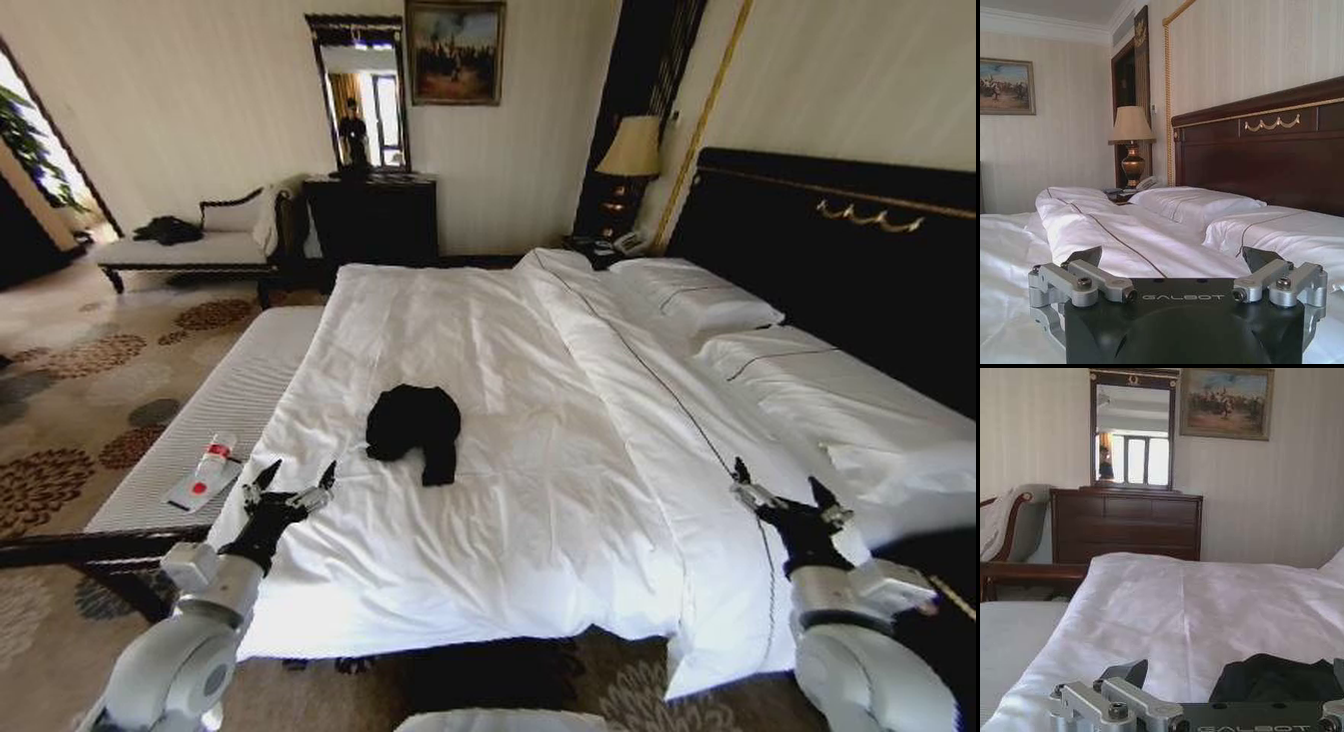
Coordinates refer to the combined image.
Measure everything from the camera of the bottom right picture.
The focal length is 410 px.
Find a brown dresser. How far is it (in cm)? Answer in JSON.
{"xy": [1126, 524], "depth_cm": 316.2}
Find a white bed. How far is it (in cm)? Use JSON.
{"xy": [1229, 608], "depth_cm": 111.5}
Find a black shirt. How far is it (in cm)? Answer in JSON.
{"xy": [1275, 677], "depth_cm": 66.5}
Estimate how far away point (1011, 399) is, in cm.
329.8
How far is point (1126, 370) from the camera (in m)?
3.29
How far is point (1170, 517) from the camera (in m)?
3.21
